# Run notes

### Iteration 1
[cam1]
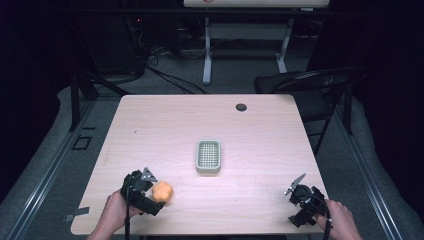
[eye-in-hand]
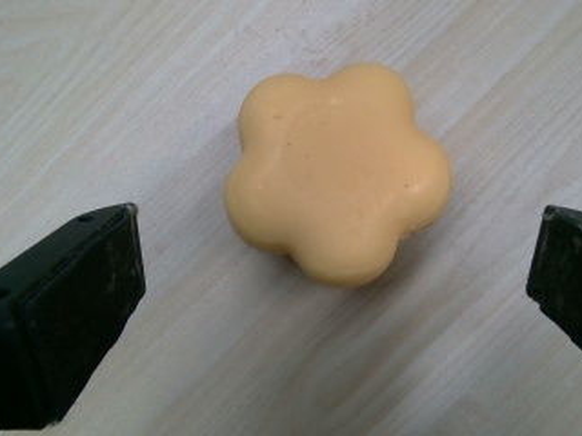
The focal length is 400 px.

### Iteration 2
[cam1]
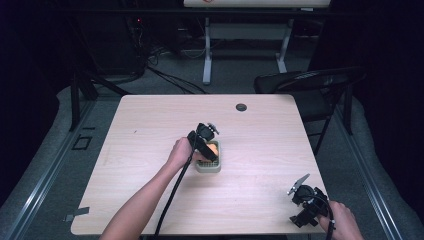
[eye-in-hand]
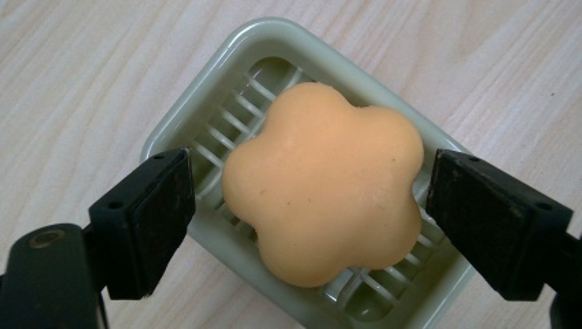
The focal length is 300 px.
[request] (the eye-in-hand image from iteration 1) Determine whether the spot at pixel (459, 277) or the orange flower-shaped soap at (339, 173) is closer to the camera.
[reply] The orange flower-shaped soap at (339, 173)
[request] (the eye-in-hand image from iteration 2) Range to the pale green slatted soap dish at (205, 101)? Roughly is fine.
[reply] 114mm
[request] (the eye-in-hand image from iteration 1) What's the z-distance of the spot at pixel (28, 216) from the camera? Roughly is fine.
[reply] 142mm
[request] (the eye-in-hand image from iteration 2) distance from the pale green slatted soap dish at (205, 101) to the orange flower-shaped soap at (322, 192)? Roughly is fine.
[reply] 62mm
